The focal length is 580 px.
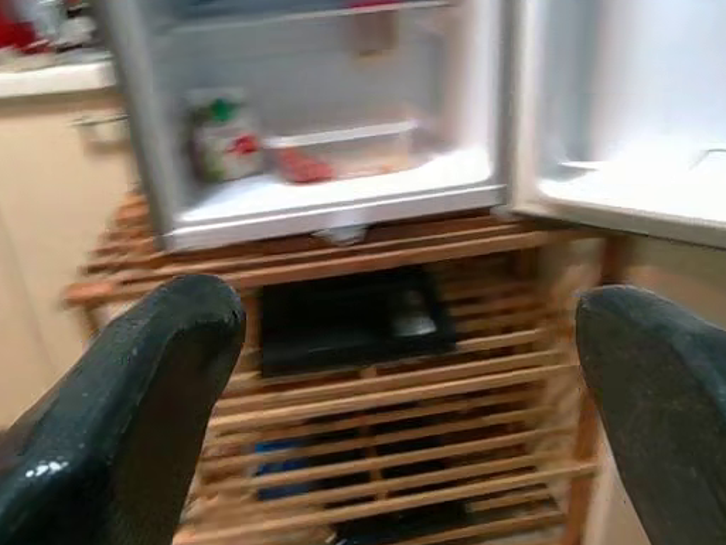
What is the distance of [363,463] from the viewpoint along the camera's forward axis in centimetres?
83.6

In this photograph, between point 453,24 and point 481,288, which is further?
point 481,288

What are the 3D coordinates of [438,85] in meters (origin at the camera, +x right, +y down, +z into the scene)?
(0.100, -0.248, 0.759)

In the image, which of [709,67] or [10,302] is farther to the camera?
[10,302]

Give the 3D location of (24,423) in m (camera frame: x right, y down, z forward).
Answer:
(-0.036, 0.016, 0.062)

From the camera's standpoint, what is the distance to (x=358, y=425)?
82.1 cm

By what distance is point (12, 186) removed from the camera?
972 millimetres

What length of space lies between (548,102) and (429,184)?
19.3 centimetres

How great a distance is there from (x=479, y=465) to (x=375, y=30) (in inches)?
24.19

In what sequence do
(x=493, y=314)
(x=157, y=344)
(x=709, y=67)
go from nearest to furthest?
(x=157, y=344)
(x=709, y=67)
(x=493, y=314)

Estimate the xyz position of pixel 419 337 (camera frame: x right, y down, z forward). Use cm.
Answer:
(7.2, 8.2, 73.6)

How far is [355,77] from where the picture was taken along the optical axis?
2.435 ft

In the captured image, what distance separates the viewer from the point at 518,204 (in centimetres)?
60.1

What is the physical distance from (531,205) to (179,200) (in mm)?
364

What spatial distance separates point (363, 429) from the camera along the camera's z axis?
0.854 m

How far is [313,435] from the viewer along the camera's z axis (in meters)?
0.862

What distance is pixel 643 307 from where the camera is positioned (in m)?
0.082

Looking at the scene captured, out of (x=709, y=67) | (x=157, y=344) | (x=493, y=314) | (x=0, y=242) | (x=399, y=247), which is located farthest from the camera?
(x=0, y=242)

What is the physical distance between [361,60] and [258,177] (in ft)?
0.653

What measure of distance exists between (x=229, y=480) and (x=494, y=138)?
620mm

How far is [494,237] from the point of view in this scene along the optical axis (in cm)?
62.0

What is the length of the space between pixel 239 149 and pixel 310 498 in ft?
1.636

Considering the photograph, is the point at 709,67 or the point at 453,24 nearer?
the point at 709,67
